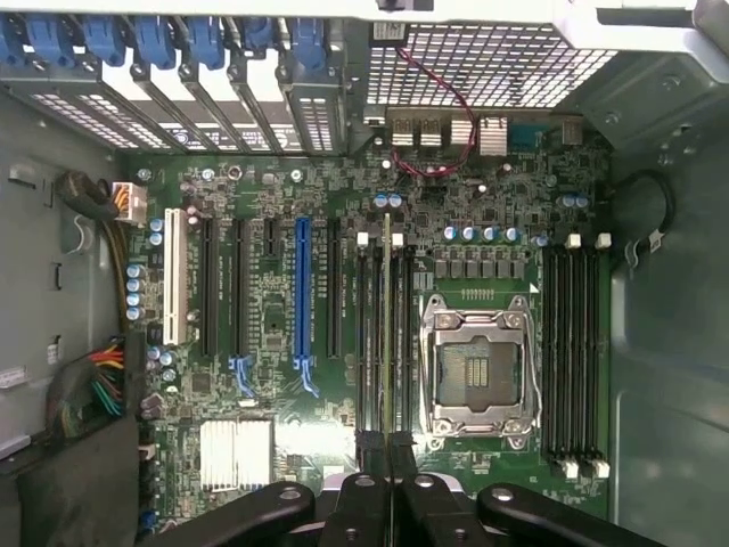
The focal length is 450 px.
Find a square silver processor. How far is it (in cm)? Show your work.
Pixel: (480, 390)
Opposite edges: (480, 310), (480, 435)
Span in pixels = 435 - 310 = 125 px
Actual span ≈ 8.2 cm
Distance from the camera = focal length · actual span / span in pixels = 450 · 8.2 / 125 = 29.5 cm
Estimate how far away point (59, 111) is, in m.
0.218
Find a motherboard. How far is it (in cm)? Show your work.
Pixel: (325, 299)
Opposite edges: (146, 332), (608, 323)
Span in pixels = √((608 - 146)² + (332 - 323)²) = 462 px
Actual span ≈ 30.7 cm
Distance from the camera = focal length · actual span / span in pixels = 450 · 30.7 / 462 = 29.9 cm
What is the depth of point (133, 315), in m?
0.285
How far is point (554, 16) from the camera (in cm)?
15.1
